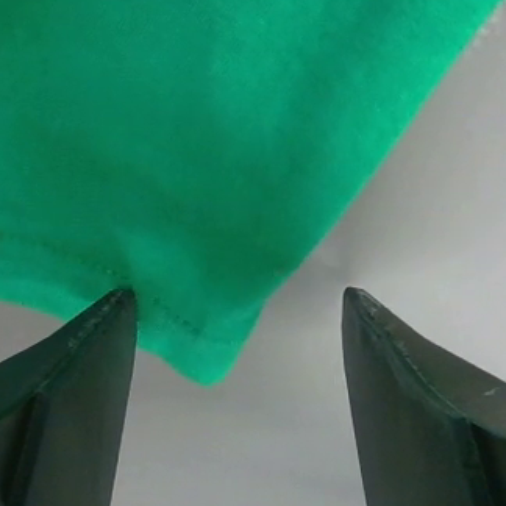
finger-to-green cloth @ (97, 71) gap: 6 centimeters
